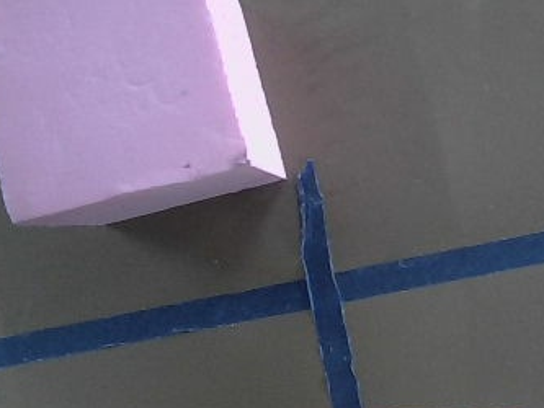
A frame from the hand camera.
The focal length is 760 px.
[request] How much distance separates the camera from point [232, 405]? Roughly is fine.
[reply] Roughly 24 cm.
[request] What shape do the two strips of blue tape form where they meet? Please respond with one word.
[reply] Cross
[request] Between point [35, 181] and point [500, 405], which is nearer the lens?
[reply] That would be point [35, 181].
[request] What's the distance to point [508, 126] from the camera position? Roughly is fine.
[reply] Around 23 cm.
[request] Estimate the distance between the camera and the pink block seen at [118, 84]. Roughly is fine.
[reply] It's about 19 cm away.
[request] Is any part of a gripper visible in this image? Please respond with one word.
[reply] No
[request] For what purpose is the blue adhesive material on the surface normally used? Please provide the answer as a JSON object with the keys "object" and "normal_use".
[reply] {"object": "blue tape", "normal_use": "masking or marking surfaces"}
